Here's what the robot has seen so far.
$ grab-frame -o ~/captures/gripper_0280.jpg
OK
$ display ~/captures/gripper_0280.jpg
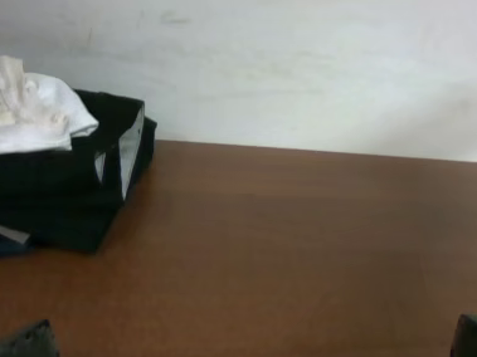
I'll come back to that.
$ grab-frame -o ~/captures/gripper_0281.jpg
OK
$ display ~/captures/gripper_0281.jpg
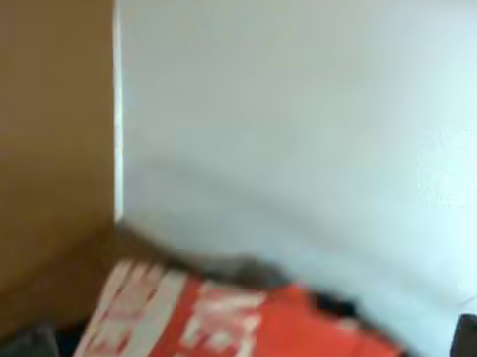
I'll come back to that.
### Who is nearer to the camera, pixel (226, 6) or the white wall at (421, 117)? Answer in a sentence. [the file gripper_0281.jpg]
That would be the white wall at (421, 117).

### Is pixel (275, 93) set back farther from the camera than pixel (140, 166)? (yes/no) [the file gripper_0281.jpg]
no

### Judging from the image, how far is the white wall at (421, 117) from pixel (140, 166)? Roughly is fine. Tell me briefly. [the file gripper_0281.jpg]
Straight line: 13 inches.

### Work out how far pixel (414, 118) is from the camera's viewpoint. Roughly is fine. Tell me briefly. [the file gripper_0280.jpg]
Close to 25 inches.

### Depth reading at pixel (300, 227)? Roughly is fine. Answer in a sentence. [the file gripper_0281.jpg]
I'd say 16 inches.

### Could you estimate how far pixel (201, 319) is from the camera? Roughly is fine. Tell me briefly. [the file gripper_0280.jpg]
Depth: 13 inches.

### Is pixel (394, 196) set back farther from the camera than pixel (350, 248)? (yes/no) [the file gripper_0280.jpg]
yes

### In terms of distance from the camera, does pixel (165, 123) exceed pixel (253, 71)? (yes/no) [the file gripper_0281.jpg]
yes

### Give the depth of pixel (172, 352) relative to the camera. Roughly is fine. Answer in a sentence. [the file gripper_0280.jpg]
The camera is 11 inches from pixel (172, 352).

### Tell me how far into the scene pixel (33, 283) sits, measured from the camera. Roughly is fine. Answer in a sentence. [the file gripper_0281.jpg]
That's 18 inches.

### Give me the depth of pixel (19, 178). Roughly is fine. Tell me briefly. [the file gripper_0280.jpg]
Looks like 13 inches.

